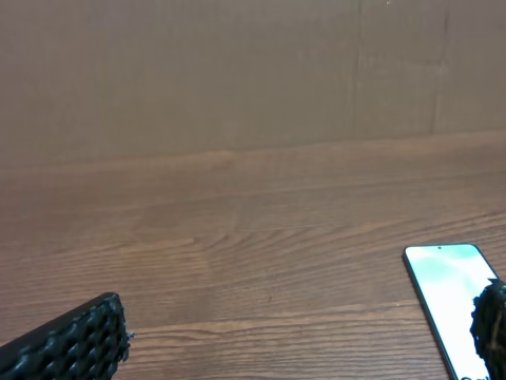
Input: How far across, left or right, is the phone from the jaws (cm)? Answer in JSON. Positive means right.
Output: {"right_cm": 15.1}
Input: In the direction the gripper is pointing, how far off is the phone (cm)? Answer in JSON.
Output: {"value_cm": 18.6}
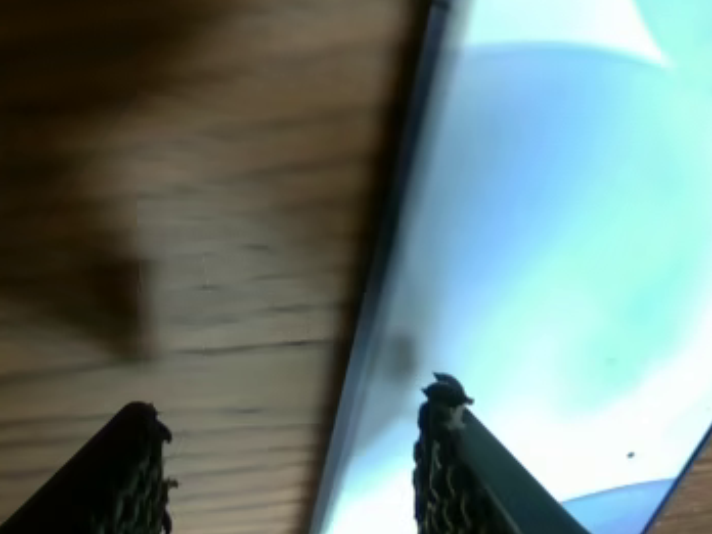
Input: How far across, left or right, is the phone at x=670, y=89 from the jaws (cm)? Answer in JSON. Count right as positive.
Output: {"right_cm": 5.5}
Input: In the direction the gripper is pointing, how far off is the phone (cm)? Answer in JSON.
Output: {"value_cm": 1.7}
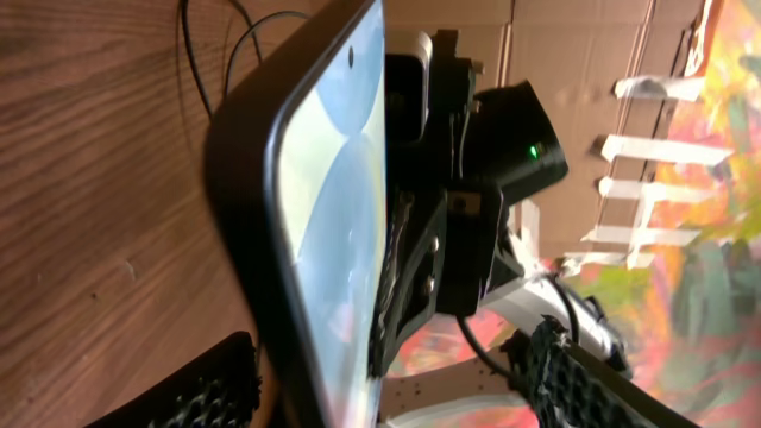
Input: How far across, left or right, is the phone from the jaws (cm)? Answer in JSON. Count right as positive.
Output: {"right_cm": -1.0}
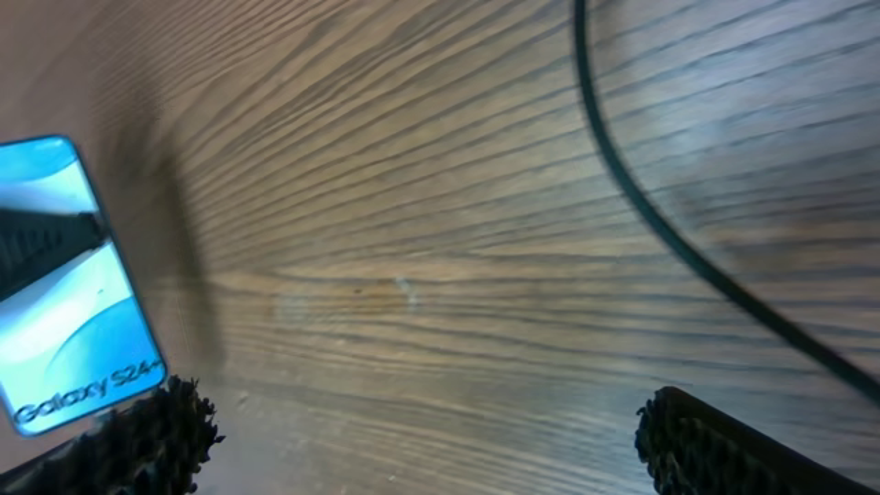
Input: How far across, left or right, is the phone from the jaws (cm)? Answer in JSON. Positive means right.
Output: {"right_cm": -20.1}
